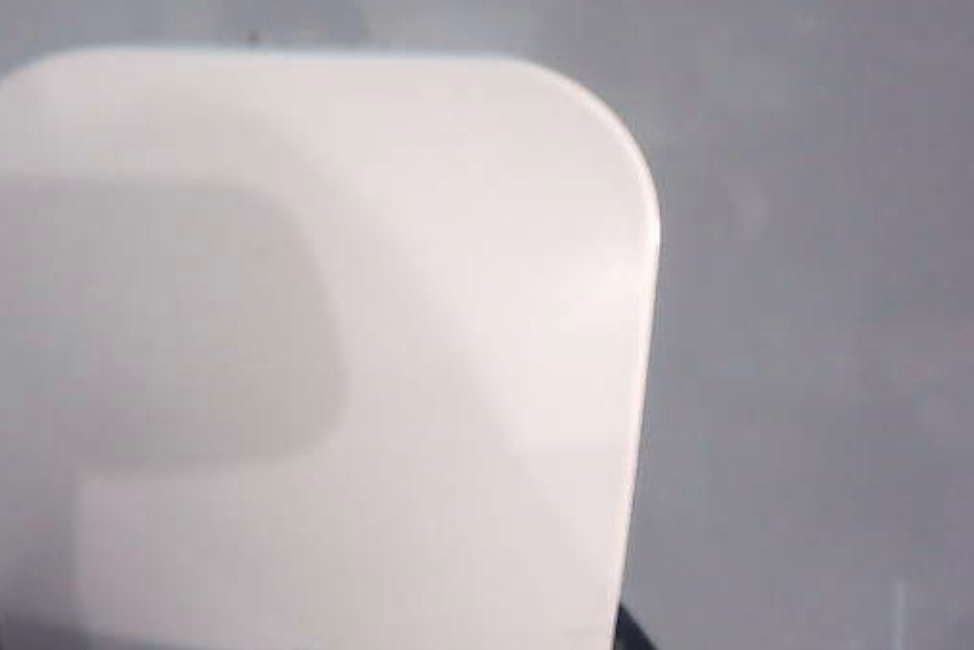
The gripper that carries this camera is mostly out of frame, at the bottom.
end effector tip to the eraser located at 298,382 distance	33 mm
